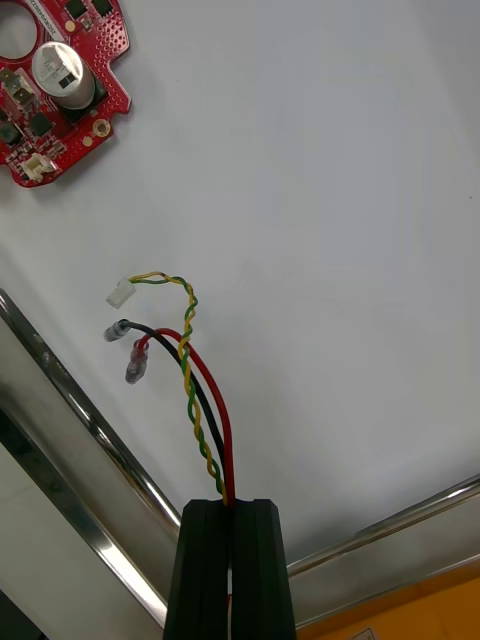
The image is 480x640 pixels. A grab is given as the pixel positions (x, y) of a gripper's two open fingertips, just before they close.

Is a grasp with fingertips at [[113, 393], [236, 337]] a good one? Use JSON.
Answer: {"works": true}

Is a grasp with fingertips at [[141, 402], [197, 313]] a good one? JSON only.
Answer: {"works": true}

